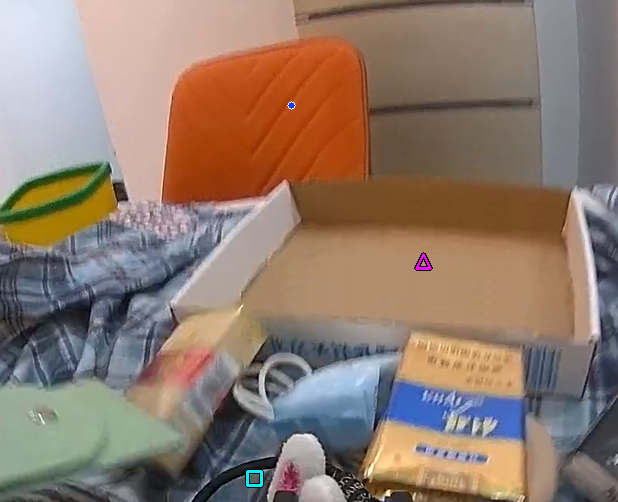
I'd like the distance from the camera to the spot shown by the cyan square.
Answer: 0.207 m
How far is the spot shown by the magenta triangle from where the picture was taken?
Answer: 0.354 m
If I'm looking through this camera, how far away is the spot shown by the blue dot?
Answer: 0.610 m
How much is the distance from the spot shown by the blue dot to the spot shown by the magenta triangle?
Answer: 0.336 m
